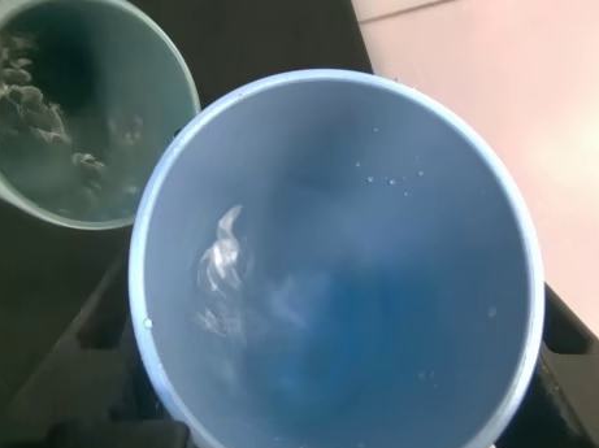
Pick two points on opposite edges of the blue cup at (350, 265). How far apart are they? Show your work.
Real size ~ 7.1 cm
Opposite edges: (130, 263), (541, 268)
Size in pixels = sqrt((541 - 130)**2 + (268 - 263)**2) = 411 px
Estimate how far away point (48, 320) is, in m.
0.222
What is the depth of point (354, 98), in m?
0.085
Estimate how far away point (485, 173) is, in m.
0.081
